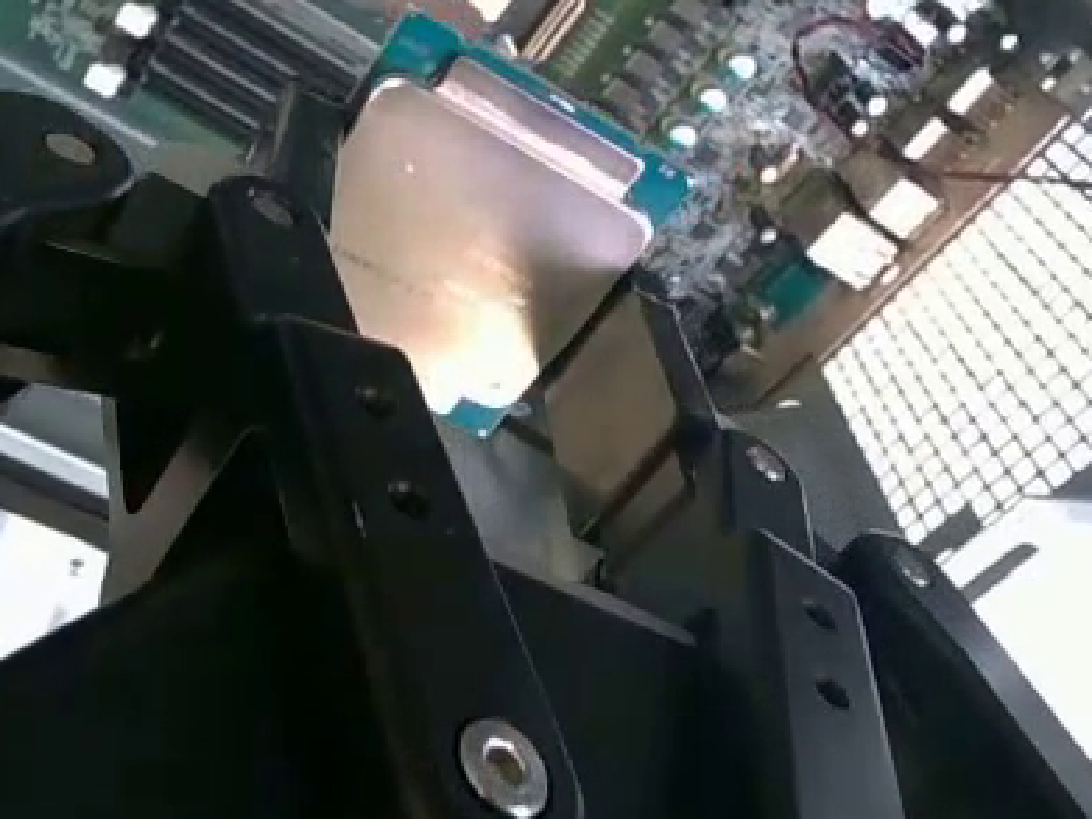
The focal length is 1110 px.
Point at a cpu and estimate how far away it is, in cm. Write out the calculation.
Pixel: (476, 255)
Edge pixels: (342, 141), (593, 314)
Apparent size = √((593 − 342)² + (314 − 141)²) = 305 px
True size ≈ 4.2 cm
Depth = focal length × true size / apparent size = 1110 × 4.2 / 305 = 15.3 cm
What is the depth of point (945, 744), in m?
0.098
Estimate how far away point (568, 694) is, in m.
0.079
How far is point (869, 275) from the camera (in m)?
0.328
